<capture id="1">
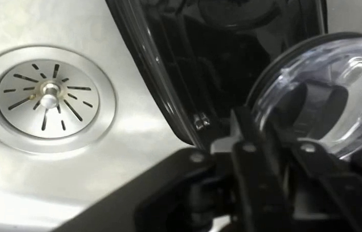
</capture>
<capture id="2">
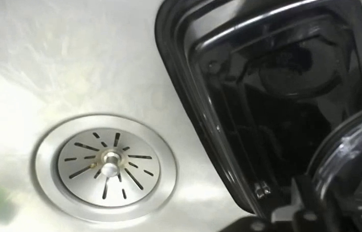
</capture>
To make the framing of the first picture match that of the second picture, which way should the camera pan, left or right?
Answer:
Left.
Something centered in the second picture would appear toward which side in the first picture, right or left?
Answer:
Left.
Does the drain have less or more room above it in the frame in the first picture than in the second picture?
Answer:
Less.
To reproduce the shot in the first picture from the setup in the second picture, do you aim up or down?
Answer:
Down.
